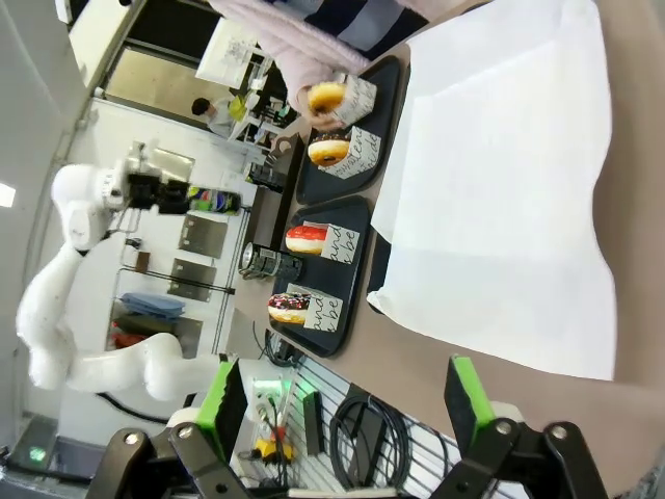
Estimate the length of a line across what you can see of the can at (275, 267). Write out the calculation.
Real size ≈ 12.1 cm
Opposite edges: (241, 257), (299, 275)
Apparent size = √((299 − 241)² + (275 − 257)²) = 61 px
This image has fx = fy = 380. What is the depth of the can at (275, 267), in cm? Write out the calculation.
Depth = focal length × real size / apparent size = 380 × 12.1 / 61 = 75.4 cm
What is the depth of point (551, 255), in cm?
28.6
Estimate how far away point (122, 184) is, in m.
0.65
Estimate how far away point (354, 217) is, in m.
0.61
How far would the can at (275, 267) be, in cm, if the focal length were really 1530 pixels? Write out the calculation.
Depth = focal length × real size / apparent size = 1530 × 12.1 / 61 = 303.5 cm
